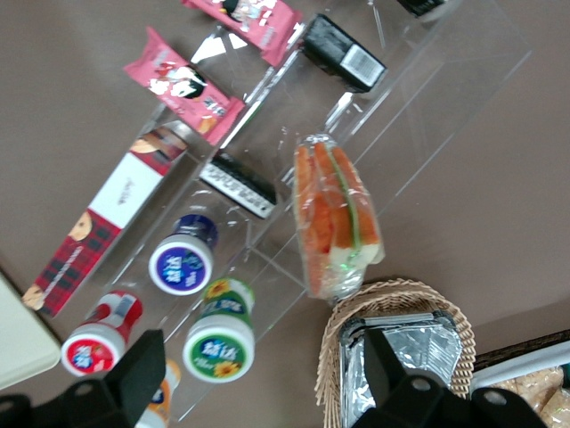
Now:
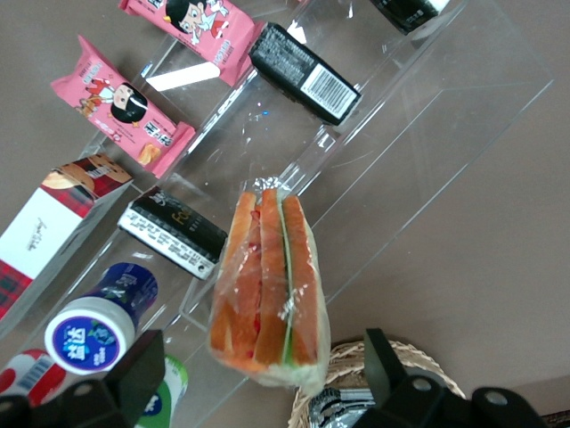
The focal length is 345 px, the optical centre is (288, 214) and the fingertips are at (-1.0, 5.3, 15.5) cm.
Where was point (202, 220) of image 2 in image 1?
[258, 174]
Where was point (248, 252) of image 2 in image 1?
[313, 184]
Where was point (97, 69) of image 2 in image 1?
[165, 54]
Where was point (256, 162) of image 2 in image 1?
[290, 129]
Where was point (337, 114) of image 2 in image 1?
[369, 83]
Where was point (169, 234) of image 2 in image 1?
[240, 182]
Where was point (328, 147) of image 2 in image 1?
[358, 111]
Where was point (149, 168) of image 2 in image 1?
[205, 136]
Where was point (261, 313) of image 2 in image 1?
[332, 219]
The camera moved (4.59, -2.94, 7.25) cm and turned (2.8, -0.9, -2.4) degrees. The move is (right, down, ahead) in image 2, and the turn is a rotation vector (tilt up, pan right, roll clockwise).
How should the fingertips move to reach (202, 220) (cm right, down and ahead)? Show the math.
Same point in image 1: (258, 174)
Lens distortion: small
Without the rotation = (258, 174) rotated by (-2.8, 0.9, 2.4) degrees = (265, 190)
Shift in x = 265 - 202 = 63 px
Pixels from centre = 265 - 288 = -23 px
Depth = (focal length · move right - pixels from centre · move ahead) / shift = (345 · 4.59 - (-23) · 7.25) / 63 = (1583.55 - (-166.75)) / 63 = 1750.3 / 63 = 27.8 cm
Right of the camera = (x - centre x) · depth / focal length = (202 - 288) · 27.8 / 345 = -6.9 cm
Down from the camera = (y - centre y) · depth / focal length = (220 - 214) · 27.8 / 345 = 0.5 cm
Offset = (right, down, depth) - fingertips = (-6.9, 0.5, 27.8) - (-1.0, 5.3, 15.5) = (-5.9, -4.8, 12.3) cm
Between the fingers? no
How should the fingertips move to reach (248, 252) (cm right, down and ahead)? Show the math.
Same point in image 1: (313, 184)
Lens distortion: small
Without the rotation = (313, 184) rotated by (-2.8, 0.9, 2.4) degrees = (319, 202)
Shift in x = 319 - 248 = 71 px
Pixels from centre = 319 - 288 = 31 px
Depth = (focal length · move right - pixels from centre · move ahead) / shift = (345 · 4.59 - 31 · 7.25) / 71 = (1583.55 - 224.75) / 71 = 1358.8 / 71 = 19.1 cm
Right of the camera = (x - centre x) · depth / focal length = (248 - 288) · 19.1 / 345 = -2.2 cm
Down from the camera = (y - centre y) · depth / focal length = (252 - 214) · 19.1 / 345 = 2.1 cm
Offset = (right, down, depth) - fingertips = (-2.2, 2.1, 19.1) - (-1.0, 5.3, 15.5) = (-1.2, -3.2, 3.6) cm
Between the fingers? no
